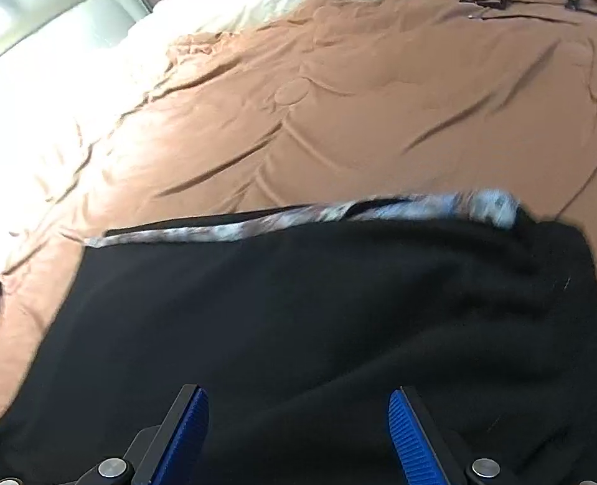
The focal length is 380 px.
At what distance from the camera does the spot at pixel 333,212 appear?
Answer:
314 mm
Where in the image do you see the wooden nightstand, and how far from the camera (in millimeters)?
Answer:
not in view
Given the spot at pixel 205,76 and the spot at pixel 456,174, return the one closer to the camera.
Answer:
the spot at pixel 456,174
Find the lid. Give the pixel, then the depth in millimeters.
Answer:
lid not found
